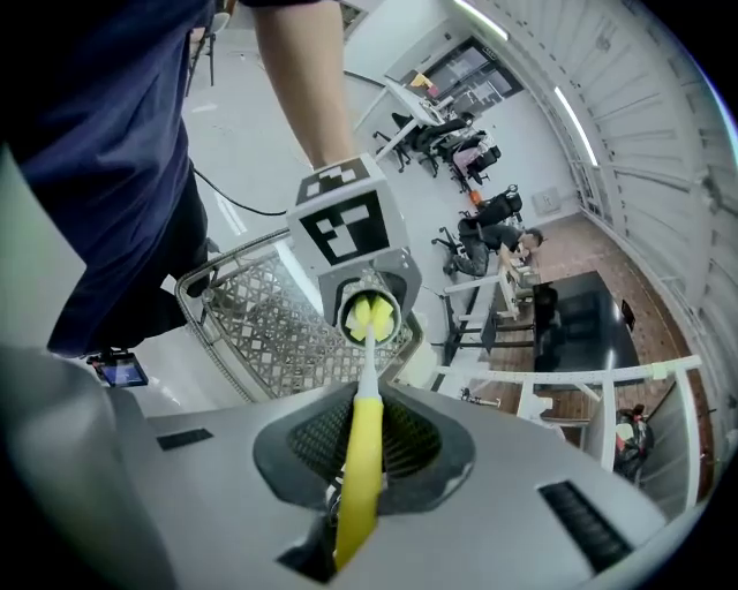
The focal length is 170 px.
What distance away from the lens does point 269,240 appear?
0.425m

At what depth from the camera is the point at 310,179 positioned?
11.7 cm

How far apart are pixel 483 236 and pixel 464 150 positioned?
166.9 centimetres

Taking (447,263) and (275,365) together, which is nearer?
(275,365)

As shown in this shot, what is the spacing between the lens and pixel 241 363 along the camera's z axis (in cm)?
34.8

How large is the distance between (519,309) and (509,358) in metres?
0.633

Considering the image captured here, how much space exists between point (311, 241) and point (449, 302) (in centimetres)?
200.6

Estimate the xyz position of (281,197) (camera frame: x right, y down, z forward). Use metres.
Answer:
(-0.720, -0.807, 1.236)

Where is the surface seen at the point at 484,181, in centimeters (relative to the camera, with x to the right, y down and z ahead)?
(286.5, -285.5, 343.3)

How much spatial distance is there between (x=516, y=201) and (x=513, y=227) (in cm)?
31.8

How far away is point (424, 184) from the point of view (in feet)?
7.863

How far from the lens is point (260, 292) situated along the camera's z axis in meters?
0.403

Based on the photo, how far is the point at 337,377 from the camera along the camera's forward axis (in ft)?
1.582

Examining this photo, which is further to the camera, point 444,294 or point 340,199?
point 444,294

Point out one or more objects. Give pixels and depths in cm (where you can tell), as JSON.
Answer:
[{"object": "yellow handle", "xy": [360, 474]}, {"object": "sponge", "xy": [373, 316], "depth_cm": 20.7}]

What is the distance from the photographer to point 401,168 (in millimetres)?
2070

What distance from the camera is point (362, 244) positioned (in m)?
0.124

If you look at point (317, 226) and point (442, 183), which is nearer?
point (317, 226)
